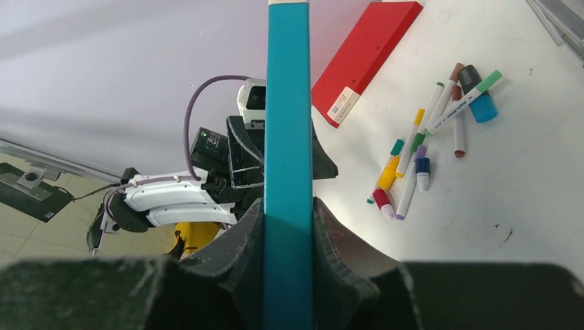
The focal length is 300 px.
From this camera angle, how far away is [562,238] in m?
0.290

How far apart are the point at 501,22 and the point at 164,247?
3.096m

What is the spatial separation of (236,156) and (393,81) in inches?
14.66

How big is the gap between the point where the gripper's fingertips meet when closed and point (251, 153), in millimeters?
245

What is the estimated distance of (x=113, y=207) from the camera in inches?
22.25

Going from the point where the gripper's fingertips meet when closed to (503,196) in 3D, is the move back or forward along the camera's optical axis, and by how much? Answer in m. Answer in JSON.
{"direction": "forward", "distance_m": 0.198}

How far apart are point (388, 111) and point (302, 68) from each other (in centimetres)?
47.5

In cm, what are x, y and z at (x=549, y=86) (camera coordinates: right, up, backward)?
(30.7, 9.7, -35.2)

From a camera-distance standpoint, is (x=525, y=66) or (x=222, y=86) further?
(x=222, y=86)

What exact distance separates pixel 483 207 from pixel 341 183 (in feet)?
0.921

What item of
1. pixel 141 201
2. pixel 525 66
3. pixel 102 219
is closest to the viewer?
pixel 525 66

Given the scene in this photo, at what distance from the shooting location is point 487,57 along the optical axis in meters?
0.436

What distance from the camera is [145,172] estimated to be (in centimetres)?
92.7

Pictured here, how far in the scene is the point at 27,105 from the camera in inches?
29.60

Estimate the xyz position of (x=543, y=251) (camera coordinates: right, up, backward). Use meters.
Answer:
(0.254, -0.086, -0.298)

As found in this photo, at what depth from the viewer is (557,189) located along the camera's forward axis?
308 millimetres

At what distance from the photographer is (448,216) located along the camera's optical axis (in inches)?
15.49

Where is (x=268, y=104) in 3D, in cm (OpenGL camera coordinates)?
(-1.1, 2.8, -13.3)

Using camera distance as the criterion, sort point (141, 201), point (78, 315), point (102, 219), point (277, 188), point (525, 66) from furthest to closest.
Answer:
point (102, 219) → point (141, 201) → point (525, 66) → point (277, 188) → point (78, 315)

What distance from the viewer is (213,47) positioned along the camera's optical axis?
748 mm

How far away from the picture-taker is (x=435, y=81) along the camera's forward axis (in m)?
0.502

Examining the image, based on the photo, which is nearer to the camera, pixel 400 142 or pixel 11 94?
pixel 400 142

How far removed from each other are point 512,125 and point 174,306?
1.463 ft

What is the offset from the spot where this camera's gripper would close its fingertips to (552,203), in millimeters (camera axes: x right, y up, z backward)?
(272, -19, -157)

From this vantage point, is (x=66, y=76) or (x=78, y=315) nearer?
(x=78, y=315)

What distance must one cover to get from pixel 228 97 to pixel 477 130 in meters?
0.628

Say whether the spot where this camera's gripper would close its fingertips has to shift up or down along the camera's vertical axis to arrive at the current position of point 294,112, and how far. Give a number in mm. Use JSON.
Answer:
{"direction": "up", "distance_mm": 42}
